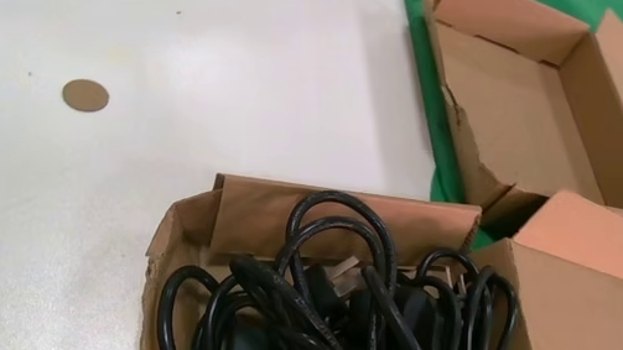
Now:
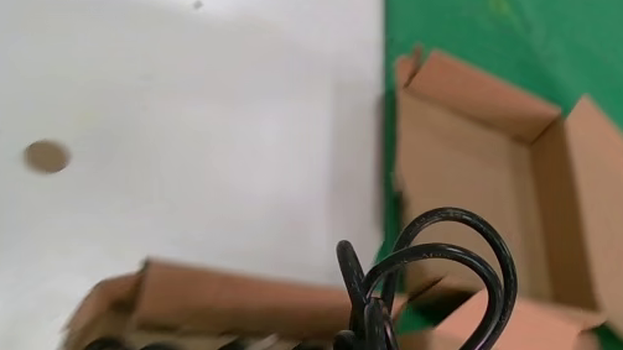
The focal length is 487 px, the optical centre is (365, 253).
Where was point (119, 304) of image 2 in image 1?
[191, 234]
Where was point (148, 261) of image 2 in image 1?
[219, 178]
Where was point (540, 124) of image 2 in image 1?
[569, 42]
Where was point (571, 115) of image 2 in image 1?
[599, 30]
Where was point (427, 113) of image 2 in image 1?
[456, 39]
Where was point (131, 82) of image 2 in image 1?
[158, 18]
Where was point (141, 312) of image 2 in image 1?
[216, 238]
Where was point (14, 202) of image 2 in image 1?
[60, 142]
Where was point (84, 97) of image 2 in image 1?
[113, 35]
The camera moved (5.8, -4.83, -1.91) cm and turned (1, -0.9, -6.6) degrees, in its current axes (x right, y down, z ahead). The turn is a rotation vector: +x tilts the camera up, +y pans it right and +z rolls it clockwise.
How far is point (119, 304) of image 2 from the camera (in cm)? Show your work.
Same point in image 1: (191, 234)
Lens distortion: small
Corrected for the turn = (191, 234) rotated by (-1, 0.9, 6.6) degrees = (203, 223)
Disparity in x = 203 - 119 = 84 px
Pixels from centre = 203 - 365 = -162 px
Depth = (focal length × move right - pixels from centre × move ahead) / disparity = (487 × 5.8 - (-162) × (-1.91)) / 84 = (2824.6 - 309.42) / 84 = 2515.18 / 84 = 29.9 cm
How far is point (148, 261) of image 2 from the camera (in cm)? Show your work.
Same point in image 1: (219, 178)
Lens distortion: small
Corrected for the turn = (219, 178) rotated by (-1, 0.9, 6.6) degrees = (237, 171)
Disparity in y = 171 - 261 = -90 px
Pixels from centre = 171 - 253 = -82 px
Depth = (focal length × move down - pixels from centre × move ahead) / disparity = (487 × (-4.83) - (-82) × (-1.91)) / (-90) = (-2352.21 - 156.62) / (-90) = -2508.83 / (-90) = 27.9 cm
